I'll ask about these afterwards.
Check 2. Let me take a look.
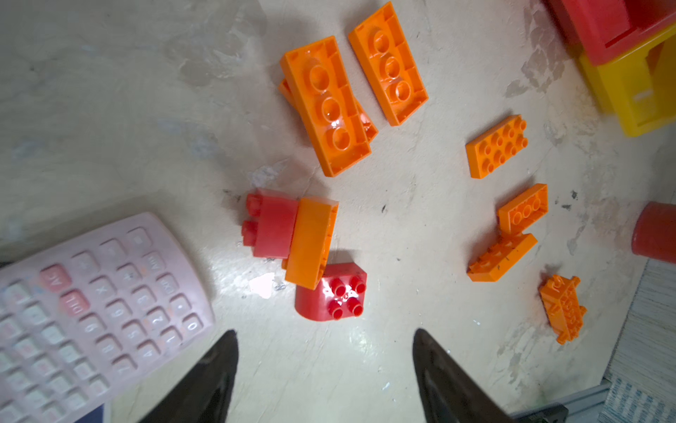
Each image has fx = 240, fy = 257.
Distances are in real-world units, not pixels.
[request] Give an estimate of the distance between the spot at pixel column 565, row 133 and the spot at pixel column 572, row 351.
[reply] 355 mm
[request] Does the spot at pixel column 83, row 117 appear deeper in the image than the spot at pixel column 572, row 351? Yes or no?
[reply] no
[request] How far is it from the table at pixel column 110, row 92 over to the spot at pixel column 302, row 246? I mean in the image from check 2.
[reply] 121 mm
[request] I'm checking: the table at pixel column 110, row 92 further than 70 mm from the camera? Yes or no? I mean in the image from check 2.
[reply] yes
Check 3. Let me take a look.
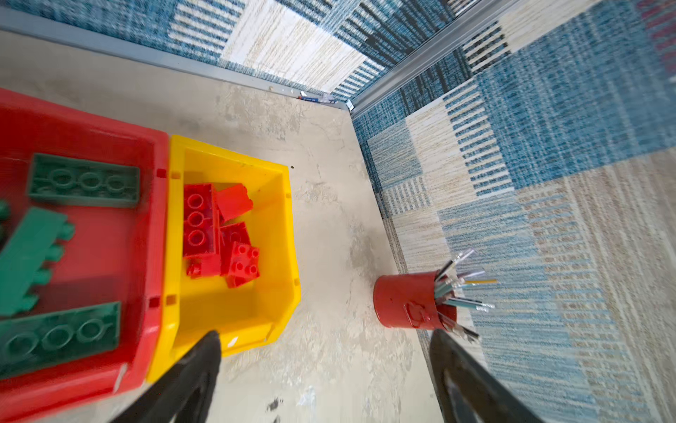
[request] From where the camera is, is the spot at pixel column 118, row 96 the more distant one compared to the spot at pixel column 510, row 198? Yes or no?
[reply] no
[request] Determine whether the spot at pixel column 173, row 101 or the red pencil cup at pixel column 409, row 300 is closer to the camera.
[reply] the spot at pixel column 173, row 101
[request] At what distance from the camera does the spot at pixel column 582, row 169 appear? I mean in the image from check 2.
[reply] 299 mm
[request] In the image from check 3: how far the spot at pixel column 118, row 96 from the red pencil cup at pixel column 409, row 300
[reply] 466 mm
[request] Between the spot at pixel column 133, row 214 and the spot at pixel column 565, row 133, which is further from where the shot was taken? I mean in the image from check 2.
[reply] the spot at pixel column 565, row 133
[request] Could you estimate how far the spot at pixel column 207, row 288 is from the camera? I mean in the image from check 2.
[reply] 151 mm
